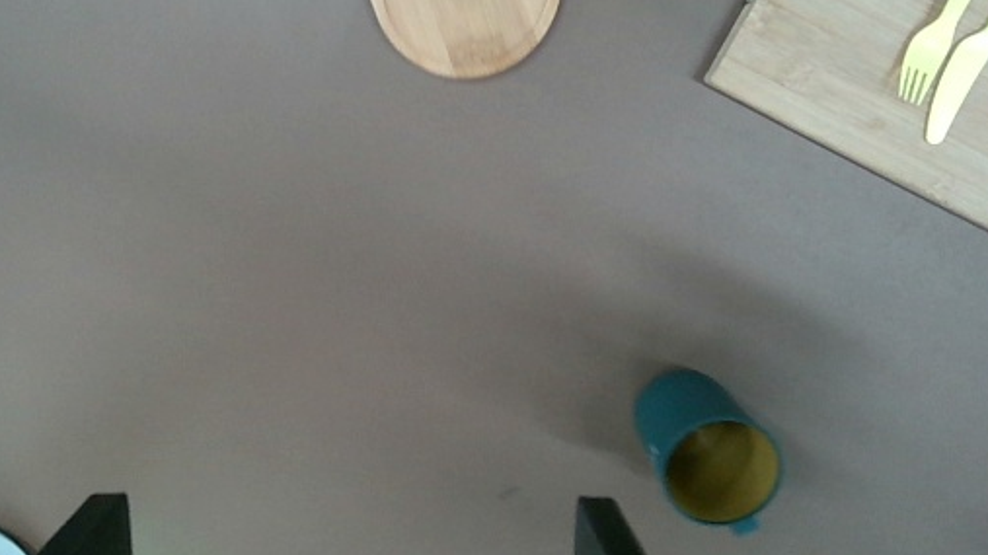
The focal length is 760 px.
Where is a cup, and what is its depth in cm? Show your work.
Location: (716, 458)
Endpoints: (643, 390), (760, 507)
Size in the image = sqrt((760 - 643)**2 + (507 - 390)**2) = 165 px
True size ~ 11.5 cm
Distance from the camera = focal length * true size / size in the image = 760 * 11.5 / 165 = 53.0 cm
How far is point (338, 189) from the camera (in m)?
0.591
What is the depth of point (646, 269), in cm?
58.6
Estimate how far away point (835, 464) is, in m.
0.607
